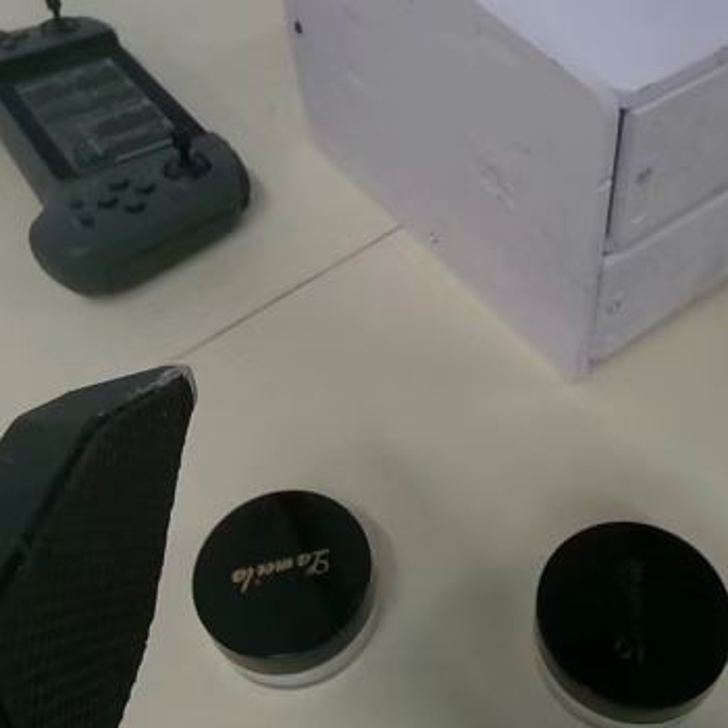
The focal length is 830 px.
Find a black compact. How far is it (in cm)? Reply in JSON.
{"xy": [283, 570], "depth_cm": 24.2}
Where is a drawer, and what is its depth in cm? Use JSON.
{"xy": [677, 265], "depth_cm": 27.4}
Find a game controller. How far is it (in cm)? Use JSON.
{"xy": [136, 186], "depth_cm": 34.1}
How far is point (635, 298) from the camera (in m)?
0.270
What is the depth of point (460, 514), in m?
0.278
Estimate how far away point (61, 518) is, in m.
0.066
